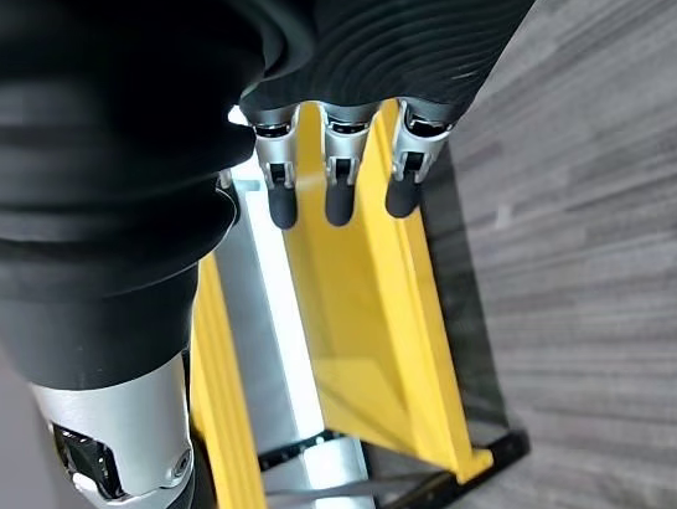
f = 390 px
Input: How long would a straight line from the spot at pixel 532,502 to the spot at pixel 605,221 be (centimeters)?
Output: roughly 52.8 cm
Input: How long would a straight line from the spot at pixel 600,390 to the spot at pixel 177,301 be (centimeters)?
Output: roughly 71.9 cm
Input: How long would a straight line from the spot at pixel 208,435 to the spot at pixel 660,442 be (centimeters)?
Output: roughly 61.5 cm
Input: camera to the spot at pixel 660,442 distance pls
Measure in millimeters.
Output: roughly 547 mm
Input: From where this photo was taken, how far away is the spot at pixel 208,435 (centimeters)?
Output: roughly 41.6 cm
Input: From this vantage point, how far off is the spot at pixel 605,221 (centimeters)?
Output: roughly 58.6 cm
